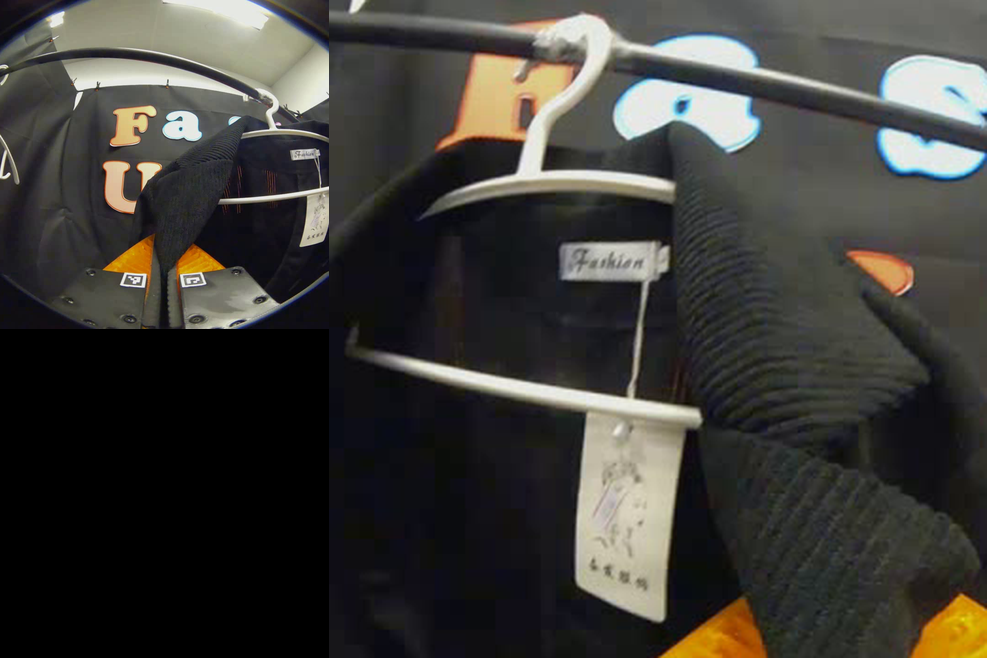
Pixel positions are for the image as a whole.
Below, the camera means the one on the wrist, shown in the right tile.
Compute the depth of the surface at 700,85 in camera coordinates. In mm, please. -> 297 mm
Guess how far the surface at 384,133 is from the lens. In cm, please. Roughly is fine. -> 99 cm
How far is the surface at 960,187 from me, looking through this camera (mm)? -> 856 mm
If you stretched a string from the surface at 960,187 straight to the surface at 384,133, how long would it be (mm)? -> 1030 mm
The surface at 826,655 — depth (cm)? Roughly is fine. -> 9 cm
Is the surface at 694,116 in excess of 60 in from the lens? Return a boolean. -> False
